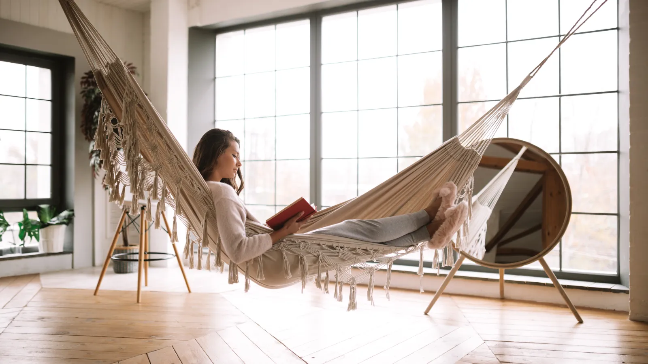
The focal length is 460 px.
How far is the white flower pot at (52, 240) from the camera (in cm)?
369.1
